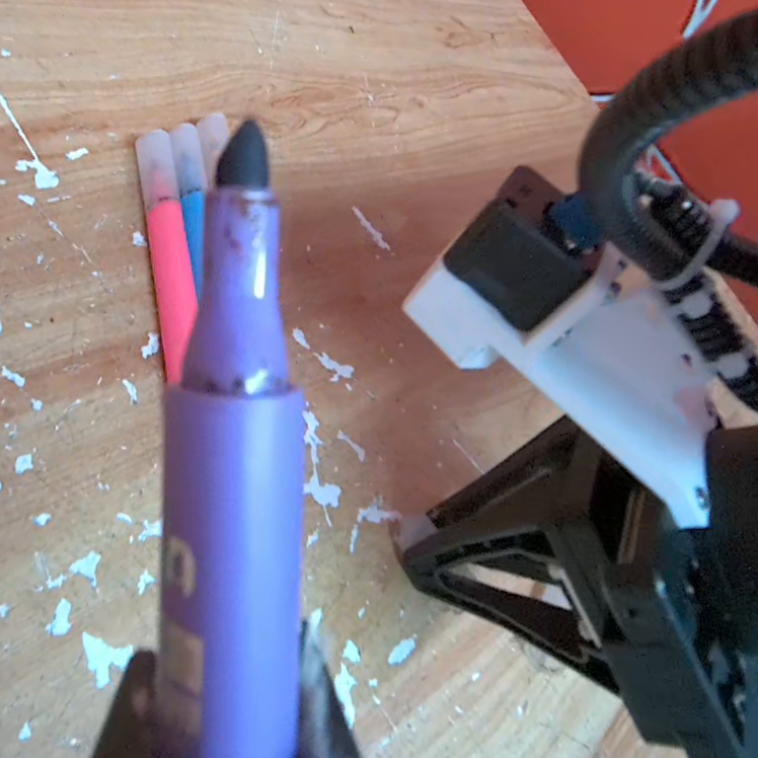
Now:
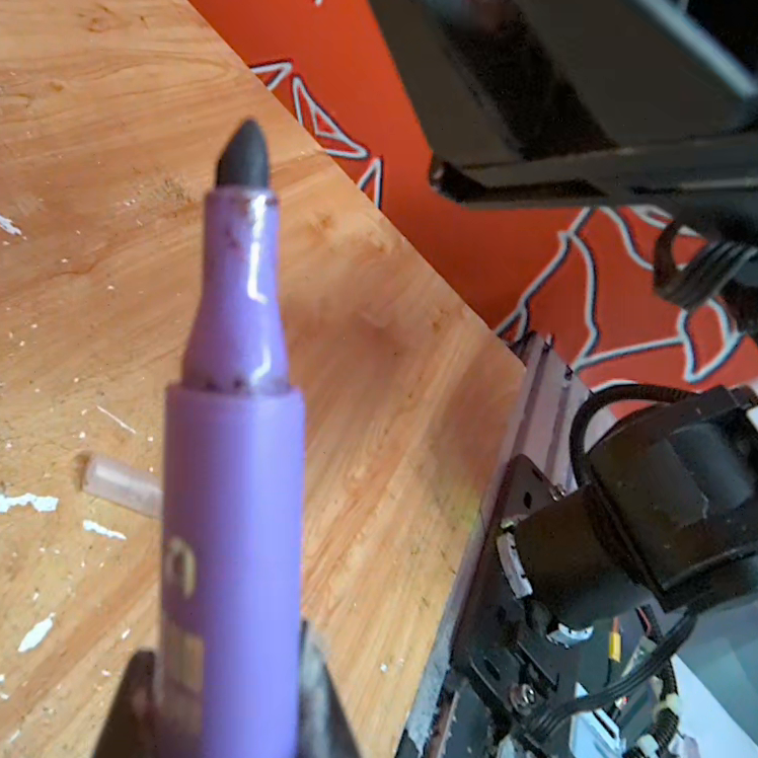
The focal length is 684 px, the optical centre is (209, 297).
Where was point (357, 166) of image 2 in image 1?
hidden
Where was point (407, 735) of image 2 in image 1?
out of view
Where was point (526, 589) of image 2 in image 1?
out of view
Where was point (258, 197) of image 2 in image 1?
moved
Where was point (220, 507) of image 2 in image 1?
moved
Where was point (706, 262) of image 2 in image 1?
moved
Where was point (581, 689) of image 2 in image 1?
out of view
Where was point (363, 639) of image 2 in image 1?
out of view
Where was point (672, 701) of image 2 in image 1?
out of view
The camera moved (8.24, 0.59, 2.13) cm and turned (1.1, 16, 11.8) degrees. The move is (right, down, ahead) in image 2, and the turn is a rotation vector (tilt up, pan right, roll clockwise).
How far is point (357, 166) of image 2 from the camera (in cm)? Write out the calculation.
Same point in image 1: hidden, so can't triangulate
Depth ≈ 71.4 cm
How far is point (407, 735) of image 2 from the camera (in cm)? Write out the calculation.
Same point in image 1: out of view, so can't triangulate
Depth ≈ 30.2 cm
